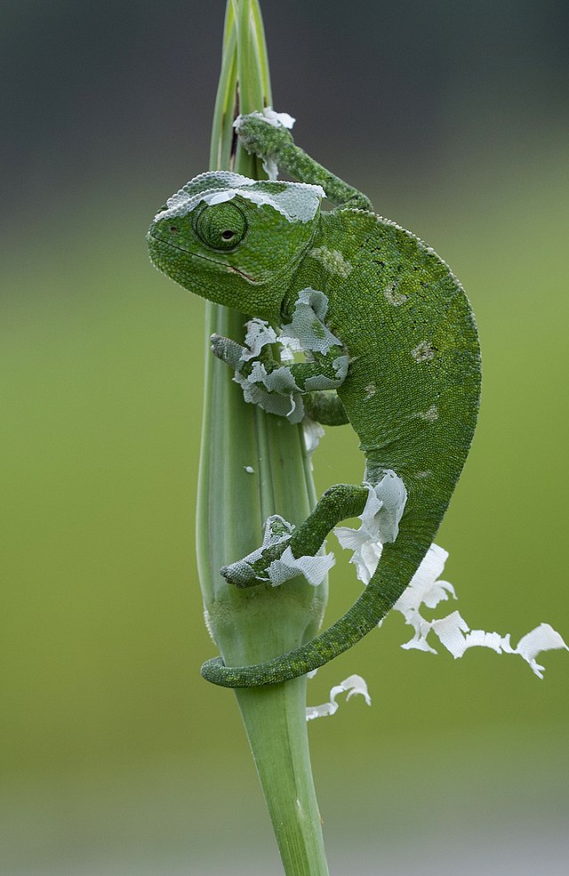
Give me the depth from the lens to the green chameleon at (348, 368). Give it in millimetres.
Around 218 mm
